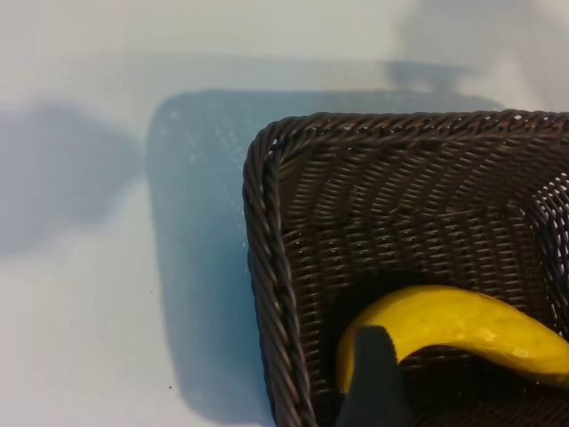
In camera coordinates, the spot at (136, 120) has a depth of 19.7 centimetres.
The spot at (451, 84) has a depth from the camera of 27.7 centimetres.
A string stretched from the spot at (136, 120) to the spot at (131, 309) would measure 7.8 centimetres.
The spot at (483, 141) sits 18.8 centimetres from the camera.
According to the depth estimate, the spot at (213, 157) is 20.9 centimetres from the camera.
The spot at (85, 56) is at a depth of 19.2 centimetres.
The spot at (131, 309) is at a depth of 18.4 centimetres.
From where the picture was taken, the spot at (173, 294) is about 19.2 centimetres away.
